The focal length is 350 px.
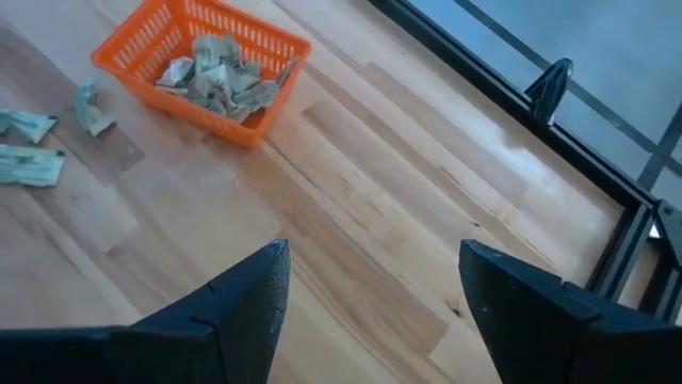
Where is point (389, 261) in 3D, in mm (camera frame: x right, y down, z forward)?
(41, 62, 316)

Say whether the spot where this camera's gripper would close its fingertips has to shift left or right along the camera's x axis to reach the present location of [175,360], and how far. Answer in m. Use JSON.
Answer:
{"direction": "left", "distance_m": 0.034}

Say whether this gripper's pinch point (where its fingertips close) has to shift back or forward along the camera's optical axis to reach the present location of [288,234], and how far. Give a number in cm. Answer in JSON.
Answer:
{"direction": "forward", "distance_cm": 20.1}

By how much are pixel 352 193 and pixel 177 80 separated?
0.202 metres

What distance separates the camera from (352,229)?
0.321 m

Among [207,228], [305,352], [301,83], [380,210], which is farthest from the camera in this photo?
[301,83]

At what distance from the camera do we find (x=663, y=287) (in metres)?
0.336

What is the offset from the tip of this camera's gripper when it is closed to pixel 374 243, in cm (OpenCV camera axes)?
(1.7, 2.8, 21.1)

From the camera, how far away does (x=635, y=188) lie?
1.226 feet

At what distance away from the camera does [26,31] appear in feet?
1.108

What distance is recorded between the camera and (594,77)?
167.2 centimetres

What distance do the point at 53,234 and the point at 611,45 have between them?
2.338 meters

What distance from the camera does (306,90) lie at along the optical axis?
36.8 centimetres

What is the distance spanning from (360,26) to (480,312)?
39.6 centimetres

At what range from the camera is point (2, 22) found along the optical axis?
1.104 ft

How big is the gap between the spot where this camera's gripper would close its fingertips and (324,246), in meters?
0.206

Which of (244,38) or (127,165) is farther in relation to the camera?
(244,38)

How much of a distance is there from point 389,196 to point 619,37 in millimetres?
2185

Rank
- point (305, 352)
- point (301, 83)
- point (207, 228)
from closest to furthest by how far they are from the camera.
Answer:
point (305, 352) → point (207, 228) → point (301, 83)

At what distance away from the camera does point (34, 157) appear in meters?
0.292

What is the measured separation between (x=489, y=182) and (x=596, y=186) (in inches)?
5.18

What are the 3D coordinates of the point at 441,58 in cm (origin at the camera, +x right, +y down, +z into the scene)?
(11.6, -16.2, 41.5)

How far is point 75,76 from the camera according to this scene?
32.9cm

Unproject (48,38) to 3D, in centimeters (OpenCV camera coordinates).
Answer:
(-29.3, -15.2, 33.9)

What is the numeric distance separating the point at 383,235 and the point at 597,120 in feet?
5.662

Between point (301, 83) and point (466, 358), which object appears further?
point (301, 83)

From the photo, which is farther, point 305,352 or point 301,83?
point 301,83
